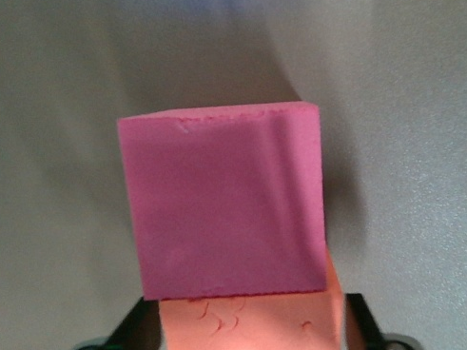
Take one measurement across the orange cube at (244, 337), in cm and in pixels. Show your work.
Real span ≈ 6.0 cm
Edges: (167, 348), (341, 325)
Apparent span = √((341 − 167)² + (348 − 325)²) = 176 px
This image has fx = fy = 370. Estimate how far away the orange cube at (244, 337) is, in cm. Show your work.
Distance = focal length × real span / apparent span = 370 × 6.0 / 176 = 12.6 cm
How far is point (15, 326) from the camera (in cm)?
20.5
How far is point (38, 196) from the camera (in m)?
0.19
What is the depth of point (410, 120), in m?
0.16
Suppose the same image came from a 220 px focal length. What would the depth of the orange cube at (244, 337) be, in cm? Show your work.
Distance = focal length × real span / apparent span = 220 × 6.0 / 176 = 7.5 cm
